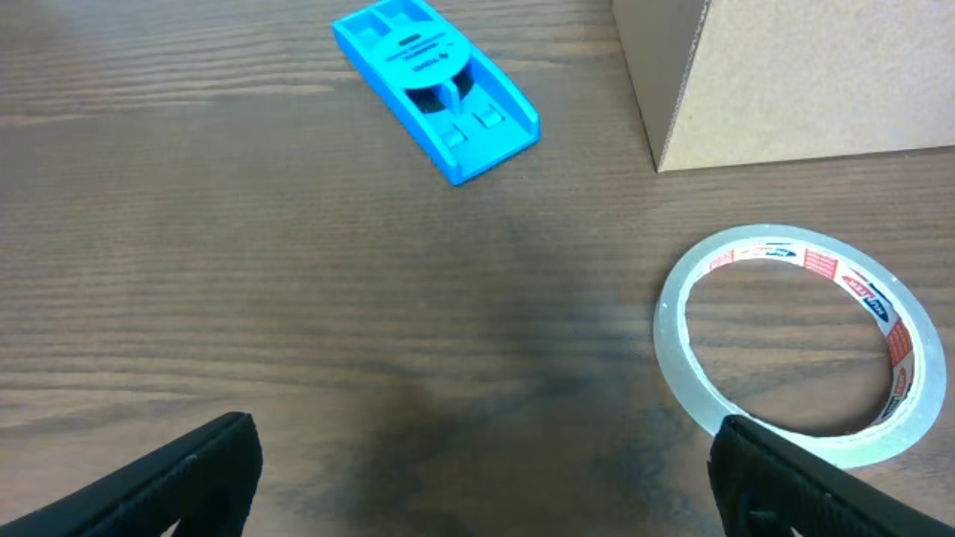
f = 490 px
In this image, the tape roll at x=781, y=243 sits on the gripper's right.
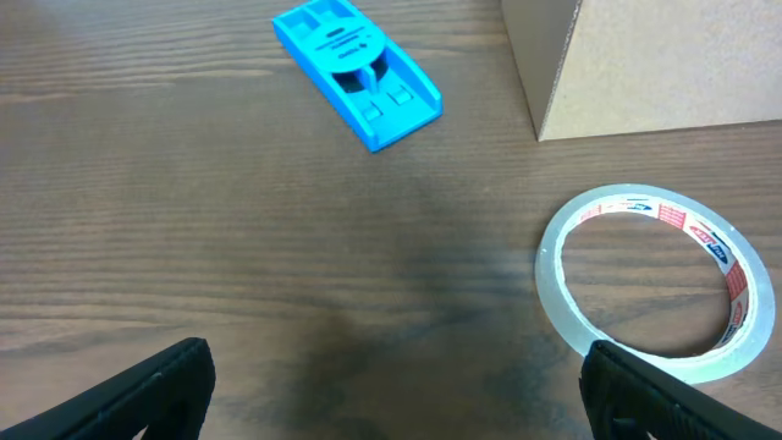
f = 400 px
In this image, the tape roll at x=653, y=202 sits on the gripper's right.
